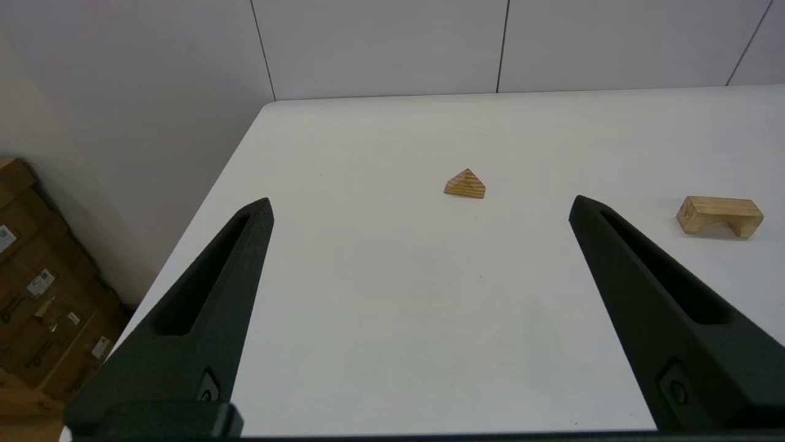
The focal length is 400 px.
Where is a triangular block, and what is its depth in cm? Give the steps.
Pixel: (465, 184)
Edges: (449, 180), (484, 185)
Apparent size = sqrt((484 - 449)^2 + (185 - 180)^2) = 35 px
True size ≈ 4.2 cm
Depth = focal length * true size / apparent size = 400 * 4.2 / 35 = 48.0 cm
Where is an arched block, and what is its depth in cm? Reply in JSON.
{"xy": [720, 215], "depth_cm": 39.2}
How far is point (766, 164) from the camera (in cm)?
50.4
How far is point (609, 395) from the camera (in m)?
0.29
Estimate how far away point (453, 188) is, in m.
0.48
